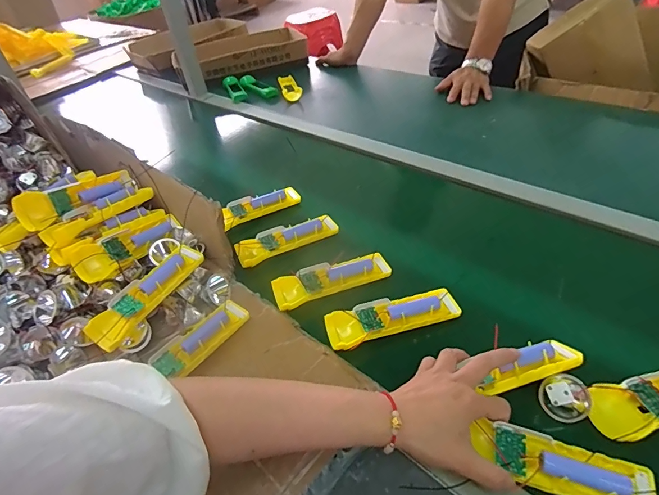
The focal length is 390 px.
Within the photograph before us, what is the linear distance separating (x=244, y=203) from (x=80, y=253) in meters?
0.263

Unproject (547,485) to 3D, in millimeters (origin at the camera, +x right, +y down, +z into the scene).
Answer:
(177, 194, 336)

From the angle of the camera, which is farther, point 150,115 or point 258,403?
point 150,115

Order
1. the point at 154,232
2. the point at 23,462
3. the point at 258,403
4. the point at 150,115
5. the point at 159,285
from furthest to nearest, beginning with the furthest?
the point at 150,115
the point at 154,232
the point at 159,285
the point at 258,403
the point at 23,462

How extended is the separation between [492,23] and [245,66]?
0.617 meters

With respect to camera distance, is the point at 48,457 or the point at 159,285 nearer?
the point at 48,457

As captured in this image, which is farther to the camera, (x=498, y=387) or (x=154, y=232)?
(x=154, y=232)

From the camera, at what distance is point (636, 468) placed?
34.1cm

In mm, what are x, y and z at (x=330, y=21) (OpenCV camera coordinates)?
(-2, -1137, 1988)

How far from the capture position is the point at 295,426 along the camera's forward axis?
0.320 m

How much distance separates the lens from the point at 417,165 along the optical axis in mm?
737

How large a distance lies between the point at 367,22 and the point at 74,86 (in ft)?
2.911

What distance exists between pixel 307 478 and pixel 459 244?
1.355ft

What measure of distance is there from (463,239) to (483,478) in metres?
0.375

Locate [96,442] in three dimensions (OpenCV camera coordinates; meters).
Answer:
(-0.138, 0.115, 0.224)

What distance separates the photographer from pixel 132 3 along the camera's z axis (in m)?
1.641

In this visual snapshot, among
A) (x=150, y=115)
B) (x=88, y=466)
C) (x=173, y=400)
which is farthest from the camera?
(x=150, y=115)

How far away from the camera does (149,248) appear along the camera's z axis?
514mm

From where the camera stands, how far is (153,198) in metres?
0.567

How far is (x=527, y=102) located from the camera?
854mm

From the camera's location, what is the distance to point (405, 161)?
0.752 m

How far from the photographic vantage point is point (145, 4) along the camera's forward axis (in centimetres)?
167.2

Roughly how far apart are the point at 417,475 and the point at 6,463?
313 mm
